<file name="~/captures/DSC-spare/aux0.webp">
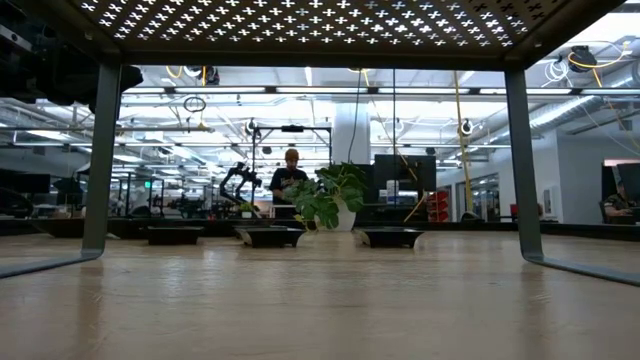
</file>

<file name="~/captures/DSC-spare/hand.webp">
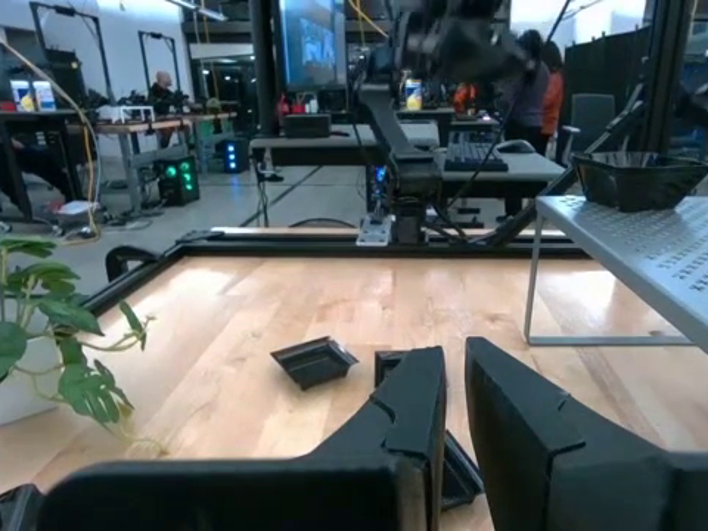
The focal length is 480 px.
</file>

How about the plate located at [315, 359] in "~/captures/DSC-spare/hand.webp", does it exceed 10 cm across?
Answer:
no
